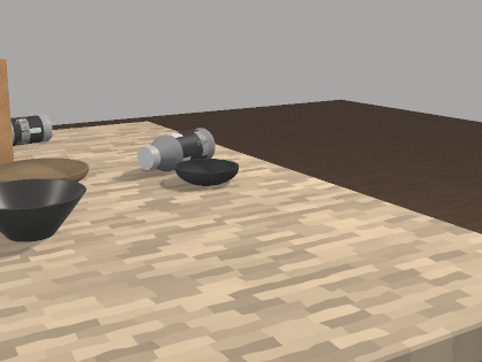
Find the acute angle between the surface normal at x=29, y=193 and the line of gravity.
53 degrees
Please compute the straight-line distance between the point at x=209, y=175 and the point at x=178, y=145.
10 centimetres
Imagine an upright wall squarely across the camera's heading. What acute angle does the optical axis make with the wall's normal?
15 degrees
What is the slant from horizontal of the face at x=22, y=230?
51 degrees
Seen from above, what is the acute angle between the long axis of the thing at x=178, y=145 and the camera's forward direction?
37 degrees
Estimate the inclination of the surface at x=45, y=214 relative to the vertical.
37 degrees
